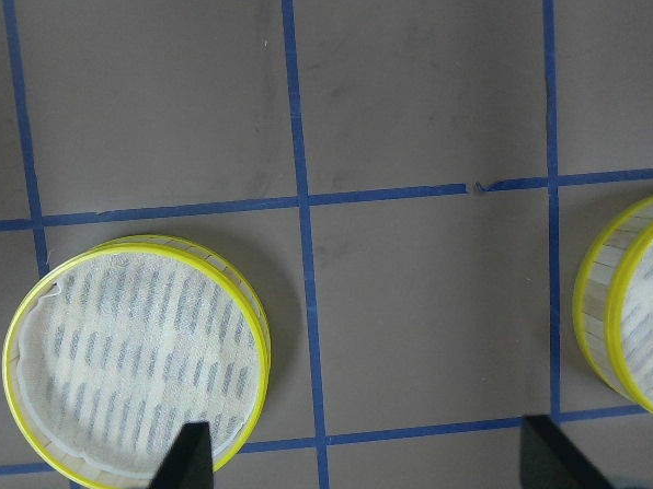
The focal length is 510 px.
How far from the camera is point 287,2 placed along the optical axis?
0.45 metres

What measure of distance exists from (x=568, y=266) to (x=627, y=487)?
25.1cm

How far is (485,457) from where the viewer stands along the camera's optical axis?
517 mm

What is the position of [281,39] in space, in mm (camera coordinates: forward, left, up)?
(451, 41, 183)

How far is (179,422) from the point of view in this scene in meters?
0.46

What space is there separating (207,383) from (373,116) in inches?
11.29

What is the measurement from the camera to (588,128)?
475 millimetres

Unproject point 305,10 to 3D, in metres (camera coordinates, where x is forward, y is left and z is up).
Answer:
(0.448, 0.019, 0.209)

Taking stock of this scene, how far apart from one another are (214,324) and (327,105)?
0.22 metres

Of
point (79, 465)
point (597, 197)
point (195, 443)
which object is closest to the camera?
point (195, 443)

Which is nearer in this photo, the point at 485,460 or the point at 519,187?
the point at 519,187

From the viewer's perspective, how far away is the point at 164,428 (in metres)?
0.47

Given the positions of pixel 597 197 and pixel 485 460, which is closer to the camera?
pixel 597 197

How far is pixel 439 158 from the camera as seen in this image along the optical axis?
1.549 ft

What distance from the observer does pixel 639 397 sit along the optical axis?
17.67 inches

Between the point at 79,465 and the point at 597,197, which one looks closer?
the point at 79,465

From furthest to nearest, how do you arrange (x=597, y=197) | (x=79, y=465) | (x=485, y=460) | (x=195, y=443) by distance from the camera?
(x=485, y=460)
(x=597, y=197)
(x=79, y=465)
(x=195, y=443)

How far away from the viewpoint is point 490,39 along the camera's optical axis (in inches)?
18.08

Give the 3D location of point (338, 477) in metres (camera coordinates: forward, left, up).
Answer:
(0.512, -0.012, -0.235)

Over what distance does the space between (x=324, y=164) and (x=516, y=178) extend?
0.598 feet

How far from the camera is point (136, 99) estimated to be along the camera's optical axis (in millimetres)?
453

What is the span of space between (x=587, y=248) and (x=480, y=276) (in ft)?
0.36

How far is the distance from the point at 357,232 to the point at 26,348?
0.31m
